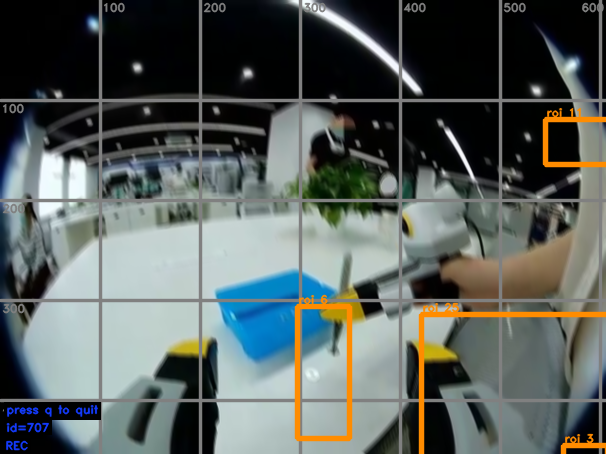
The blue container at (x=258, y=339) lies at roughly 0.21 m from the camera.
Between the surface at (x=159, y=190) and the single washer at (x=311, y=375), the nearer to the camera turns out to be the single washer at (x=311, y=375).
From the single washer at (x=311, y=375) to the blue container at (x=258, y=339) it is 0.08 m.
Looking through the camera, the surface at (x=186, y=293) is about 0.34 m away.
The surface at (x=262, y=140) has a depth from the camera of 4.87 m.
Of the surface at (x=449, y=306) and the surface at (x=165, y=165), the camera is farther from the surface at (x=165, y=165).
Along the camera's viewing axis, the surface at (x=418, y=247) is 0.19 m out.
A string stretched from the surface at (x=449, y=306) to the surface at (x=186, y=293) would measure 0.57 m.
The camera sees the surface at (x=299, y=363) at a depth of 0.23 m.
